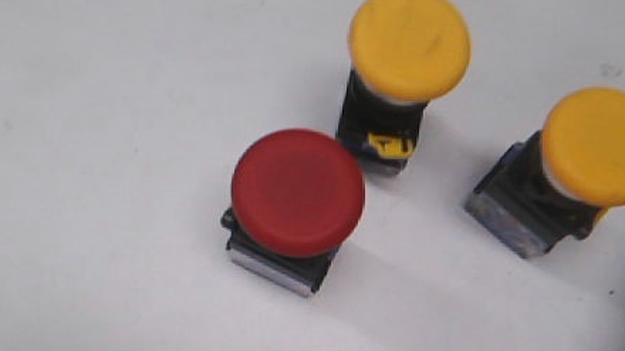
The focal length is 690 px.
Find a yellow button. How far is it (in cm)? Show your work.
Pixel: (409, 41)
Opposite edges: (350, 44), (469, 44)
Span in the image = 469 - 350 = 119 px
Real span ≈ 3.7 cm
Depth = focal length × real span / span in the image = 690 × 3.7 / 119 = 21.5 cm
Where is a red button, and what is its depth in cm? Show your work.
Pixel: (299, 182)
Opposite edges: (232, 193), (364, 193)
Span in the image = 364 - 232 = 132 px
Real span ≈ 3.7 cm
Depth = focal length × real span / span in the image = 690 × 3.7 / 132 = 19.3 cm
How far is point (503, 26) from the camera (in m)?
0.299
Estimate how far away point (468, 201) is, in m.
0.274
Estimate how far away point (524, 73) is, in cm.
29.6
